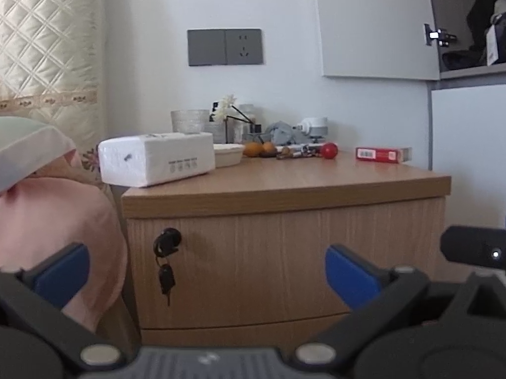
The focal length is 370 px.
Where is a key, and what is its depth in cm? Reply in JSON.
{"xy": [166, 280], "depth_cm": 37.8}
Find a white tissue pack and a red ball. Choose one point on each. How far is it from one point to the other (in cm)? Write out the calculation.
White tissue pack: pixel (158, 159), depth ~ 43.5 cm
Red ball: pixel (329, 150), depth ~ 63.1 cm
Gap across the image ~ 27.6 cm
Depth gap = 63.1 - 43.5 = 19.6 cm
Straight-line distance = sqrt(gap across the image**2 + depth gap**2) = sqrt(27.6**2 + 19.6**2) = 33.9 cm
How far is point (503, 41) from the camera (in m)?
0.614
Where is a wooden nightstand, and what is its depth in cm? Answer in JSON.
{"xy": [284, 189], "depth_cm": 39.0}
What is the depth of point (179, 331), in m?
0.408
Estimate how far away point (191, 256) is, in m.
0.398
